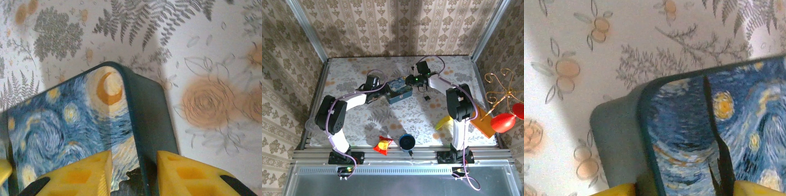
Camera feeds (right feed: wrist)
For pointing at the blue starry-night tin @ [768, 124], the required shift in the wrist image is up.
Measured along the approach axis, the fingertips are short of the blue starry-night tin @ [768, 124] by three centimetres.
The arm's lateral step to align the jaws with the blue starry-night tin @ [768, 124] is four centimetres to the right.
